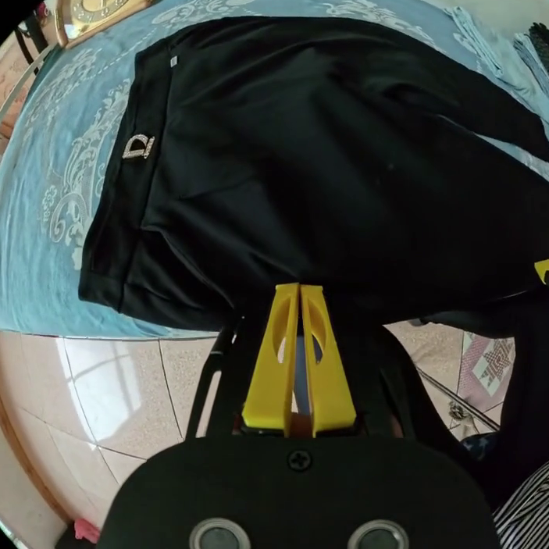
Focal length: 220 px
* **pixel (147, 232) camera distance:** 24.2cm
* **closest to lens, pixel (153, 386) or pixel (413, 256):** pixel (413, 256)
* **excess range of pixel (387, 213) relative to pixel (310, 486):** 20.9cm
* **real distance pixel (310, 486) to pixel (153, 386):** 120.0cm
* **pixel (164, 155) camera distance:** 25.4cm
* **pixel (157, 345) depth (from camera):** 93.5cm
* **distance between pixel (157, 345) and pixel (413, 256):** 107.2cm
